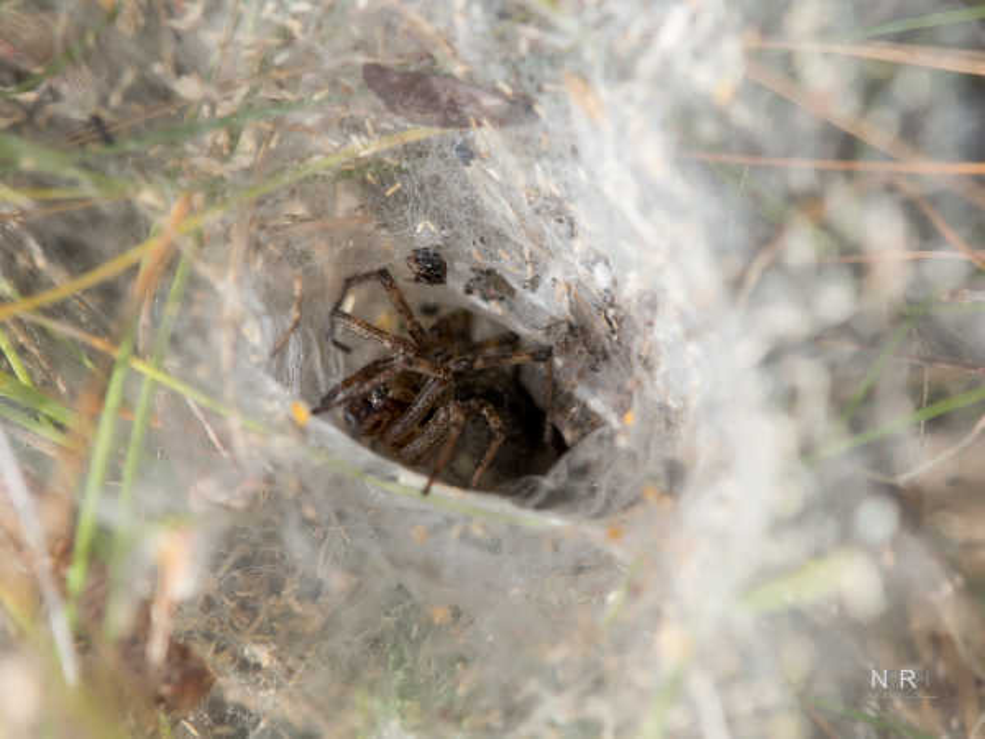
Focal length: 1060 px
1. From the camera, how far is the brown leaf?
14 cm.
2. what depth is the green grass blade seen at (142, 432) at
12 cm.
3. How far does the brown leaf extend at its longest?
2 cm.
